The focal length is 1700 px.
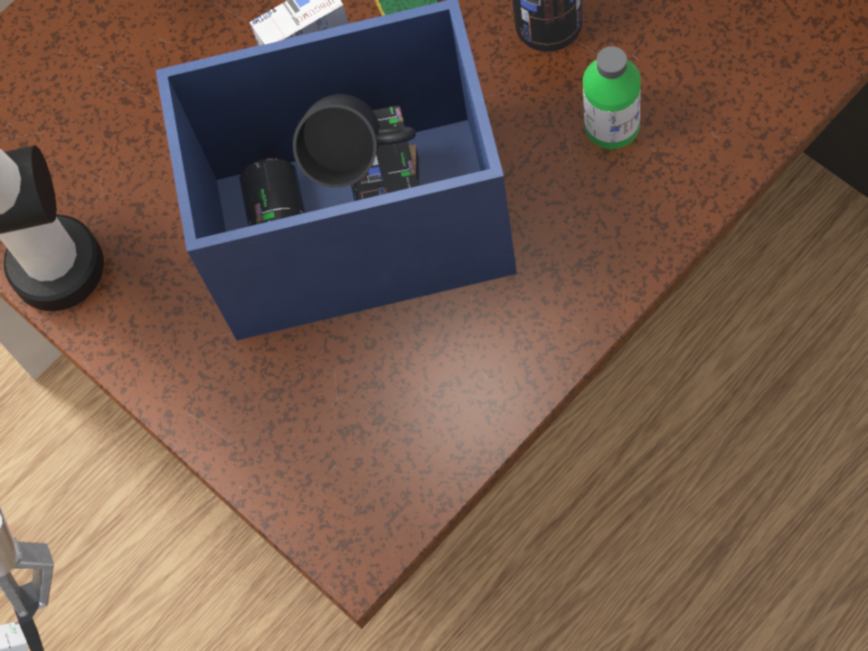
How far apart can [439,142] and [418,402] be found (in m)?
0.297

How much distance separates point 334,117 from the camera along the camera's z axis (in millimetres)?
1684

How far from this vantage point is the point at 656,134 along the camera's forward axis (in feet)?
5.933

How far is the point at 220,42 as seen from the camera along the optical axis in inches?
75.14

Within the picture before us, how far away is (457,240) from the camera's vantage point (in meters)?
1.663

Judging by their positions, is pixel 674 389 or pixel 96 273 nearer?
pixel 96 273

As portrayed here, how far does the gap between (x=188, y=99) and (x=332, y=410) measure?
1.127 ft

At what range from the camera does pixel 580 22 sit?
1.849 metres

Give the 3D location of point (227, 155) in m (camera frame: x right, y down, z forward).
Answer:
(-0.219, -0.180, 1.797)

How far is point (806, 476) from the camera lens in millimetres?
2453

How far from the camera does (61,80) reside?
191.1 centimetres

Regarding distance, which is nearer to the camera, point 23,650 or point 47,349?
point 23,650

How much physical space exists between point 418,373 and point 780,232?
1.048 meters

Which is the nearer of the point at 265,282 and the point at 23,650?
the point at 23,650

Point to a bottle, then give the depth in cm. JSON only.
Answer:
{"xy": [611, 99], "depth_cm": 171.8}

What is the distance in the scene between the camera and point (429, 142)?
1.829m

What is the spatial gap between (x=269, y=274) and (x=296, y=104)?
0.199 meters

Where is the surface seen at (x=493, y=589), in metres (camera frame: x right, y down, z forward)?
(0.085, 0.378, 2.436)
